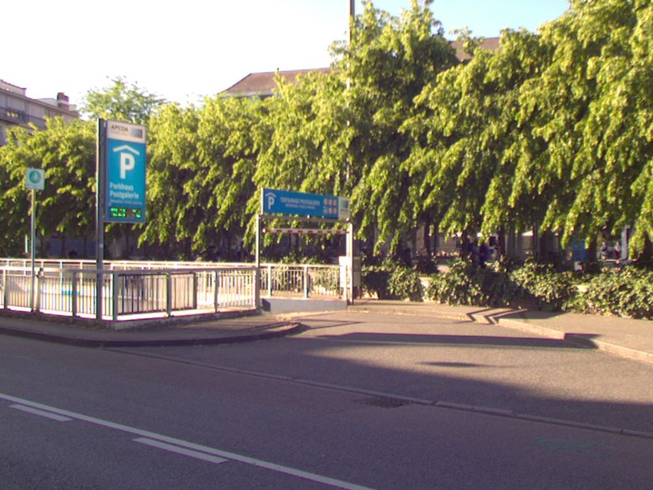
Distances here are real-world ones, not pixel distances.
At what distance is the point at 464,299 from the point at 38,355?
10923mm

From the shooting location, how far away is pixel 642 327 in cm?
1363

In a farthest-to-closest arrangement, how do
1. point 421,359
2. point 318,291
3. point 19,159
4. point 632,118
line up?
point 19,159
point 318,291
point 632,118
point 421,359

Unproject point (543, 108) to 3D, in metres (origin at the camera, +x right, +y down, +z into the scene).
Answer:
(4.88, -3.00, 16.47)

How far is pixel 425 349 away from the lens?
11803 mm

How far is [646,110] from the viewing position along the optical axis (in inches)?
543

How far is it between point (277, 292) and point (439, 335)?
8507 millimetres

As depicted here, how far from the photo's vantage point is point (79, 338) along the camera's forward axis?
12.4 metres

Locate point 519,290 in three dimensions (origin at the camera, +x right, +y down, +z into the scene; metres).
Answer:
(4.49, 1.05, 17.07)

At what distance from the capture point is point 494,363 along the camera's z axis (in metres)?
10.3

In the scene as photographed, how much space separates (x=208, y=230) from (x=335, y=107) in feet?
32.8

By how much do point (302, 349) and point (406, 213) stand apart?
8.14m

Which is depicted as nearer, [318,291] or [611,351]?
[611,351]

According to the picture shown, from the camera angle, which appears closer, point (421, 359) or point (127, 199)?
point (421, 359)

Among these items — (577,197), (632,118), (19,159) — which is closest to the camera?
(632,118)

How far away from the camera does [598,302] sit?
15.6 metres

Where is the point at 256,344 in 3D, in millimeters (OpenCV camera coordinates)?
(-1218, 1665, 12402)

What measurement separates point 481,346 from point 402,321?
458 centimetres

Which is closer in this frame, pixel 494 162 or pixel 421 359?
pixel 421 359

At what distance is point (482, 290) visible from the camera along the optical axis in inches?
690

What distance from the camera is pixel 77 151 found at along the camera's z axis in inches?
1289

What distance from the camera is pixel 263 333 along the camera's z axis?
12.8 m

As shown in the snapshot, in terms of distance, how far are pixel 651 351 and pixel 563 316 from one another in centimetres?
523
